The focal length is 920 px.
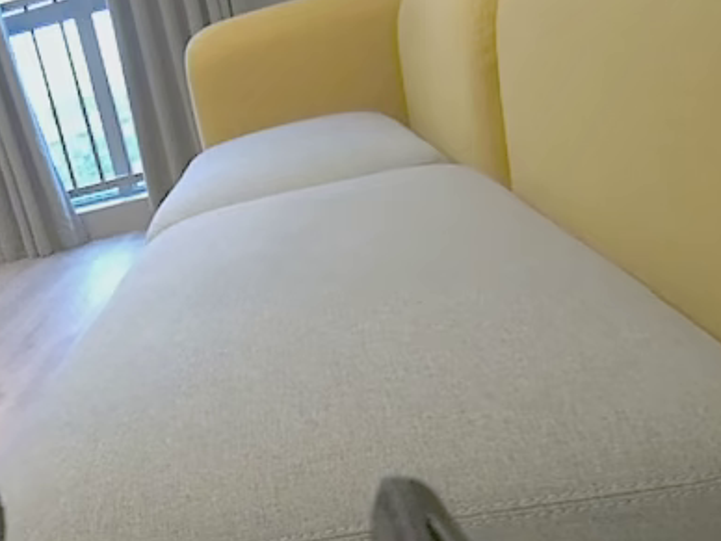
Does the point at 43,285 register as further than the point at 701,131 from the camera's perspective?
Yes

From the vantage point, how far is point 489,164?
162.2 centimetres

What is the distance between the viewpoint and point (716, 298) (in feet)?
2.43

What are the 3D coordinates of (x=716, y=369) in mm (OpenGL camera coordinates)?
(215, -64, -612)

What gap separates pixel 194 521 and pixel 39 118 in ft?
11.15

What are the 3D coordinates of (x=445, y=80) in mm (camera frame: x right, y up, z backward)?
(148, 352, -1901)

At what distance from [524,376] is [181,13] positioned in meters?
3.11

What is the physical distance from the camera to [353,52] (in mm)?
2660

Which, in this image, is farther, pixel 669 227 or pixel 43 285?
pixel 43 285

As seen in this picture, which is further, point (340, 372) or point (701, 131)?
point (701, 131)

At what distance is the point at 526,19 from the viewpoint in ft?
4.24

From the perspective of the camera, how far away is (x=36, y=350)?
2.24 meters

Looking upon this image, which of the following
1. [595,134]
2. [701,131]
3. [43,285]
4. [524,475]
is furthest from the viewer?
[43,285]

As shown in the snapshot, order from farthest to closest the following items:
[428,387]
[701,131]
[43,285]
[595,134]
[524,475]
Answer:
[43,285], [595,134], [701,131], [428,387], [524,475]

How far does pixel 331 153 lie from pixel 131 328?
1045mm

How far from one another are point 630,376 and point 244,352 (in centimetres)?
28.4

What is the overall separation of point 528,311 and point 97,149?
3223 millimetres

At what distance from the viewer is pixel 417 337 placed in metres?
0.70

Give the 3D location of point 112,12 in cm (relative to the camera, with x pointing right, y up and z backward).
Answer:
(-91.4, 94.5, -345.6)

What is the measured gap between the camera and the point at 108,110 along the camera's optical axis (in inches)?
144.10

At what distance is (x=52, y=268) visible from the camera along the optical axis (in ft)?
10.63

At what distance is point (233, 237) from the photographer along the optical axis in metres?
1.21

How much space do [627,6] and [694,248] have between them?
24.7 cm
